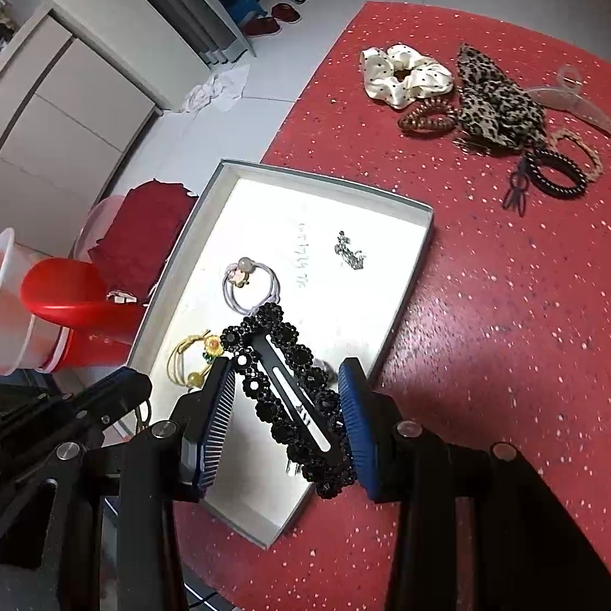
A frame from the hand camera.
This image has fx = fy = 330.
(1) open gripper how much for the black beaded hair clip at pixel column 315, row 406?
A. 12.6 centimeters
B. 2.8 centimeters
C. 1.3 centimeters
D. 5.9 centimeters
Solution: B
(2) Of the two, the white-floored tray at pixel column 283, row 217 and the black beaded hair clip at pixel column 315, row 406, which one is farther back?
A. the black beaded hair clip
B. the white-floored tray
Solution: B
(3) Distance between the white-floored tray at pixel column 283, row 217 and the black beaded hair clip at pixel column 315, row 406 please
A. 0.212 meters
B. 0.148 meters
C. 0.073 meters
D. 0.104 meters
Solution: A
